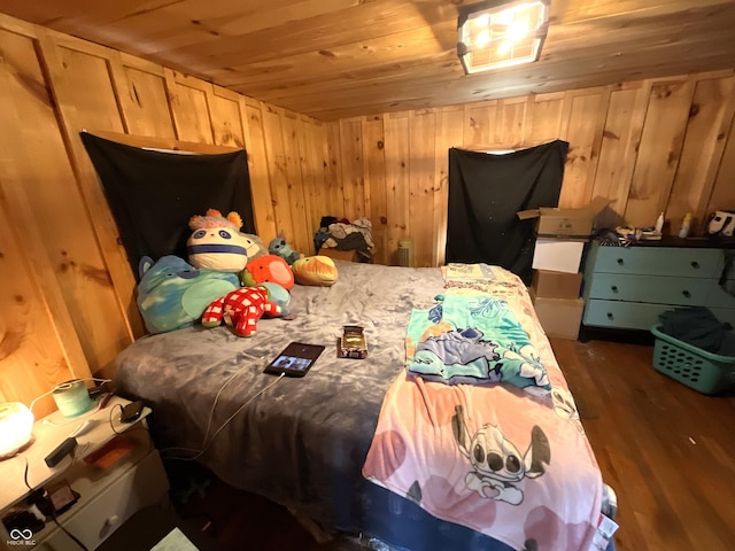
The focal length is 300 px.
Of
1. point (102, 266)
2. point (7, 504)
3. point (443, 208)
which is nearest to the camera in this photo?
point (7, 504)

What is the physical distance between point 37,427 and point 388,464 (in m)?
1.35

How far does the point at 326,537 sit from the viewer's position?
47.1 inches

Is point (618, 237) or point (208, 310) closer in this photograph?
point (208, 310)

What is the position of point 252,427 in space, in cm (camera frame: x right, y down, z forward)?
(-40, 53, 106)

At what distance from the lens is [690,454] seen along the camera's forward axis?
5.02 ft

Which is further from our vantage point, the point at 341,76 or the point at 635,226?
the point at 635,226

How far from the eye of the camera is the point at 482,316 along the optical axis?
1459 mm

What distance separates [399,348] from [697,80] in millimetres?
3087

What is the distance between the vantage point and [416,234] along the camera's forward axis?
3.46m

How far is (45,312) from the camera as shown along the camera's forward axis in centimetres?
129

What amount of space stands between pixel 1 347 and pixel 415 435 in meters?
1.59

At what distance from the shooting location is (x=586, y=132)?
2625mm

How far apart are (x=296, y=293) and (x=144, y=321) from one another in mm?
848

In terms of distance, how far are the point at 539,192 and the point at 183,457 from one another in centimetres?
321

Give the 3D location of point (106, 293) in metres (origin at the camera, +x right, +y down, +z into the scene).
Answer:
(-1.31, 0.09, 1.52)

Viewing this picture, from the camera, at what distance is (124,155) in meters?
1.52

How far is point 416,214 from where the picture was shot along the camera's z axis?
338 cm

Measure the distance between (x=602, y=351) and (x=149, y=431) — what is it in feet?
9.94

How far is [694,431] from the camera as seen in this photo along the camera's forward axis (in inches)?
65.2

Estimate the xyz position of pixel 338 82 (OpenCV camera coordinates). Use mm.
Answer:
(-199, -1314, 2061)

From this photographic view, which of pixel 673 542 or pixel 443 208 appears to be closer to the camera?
pixel 673 542

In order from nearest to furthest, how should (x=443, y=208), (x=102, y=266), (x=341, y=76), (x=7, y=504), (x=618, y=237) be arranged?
(x=7, y=504) < (x=102, y=266) < (x=341, y=76) < (x=618, y=237) < (x=443, y=208)
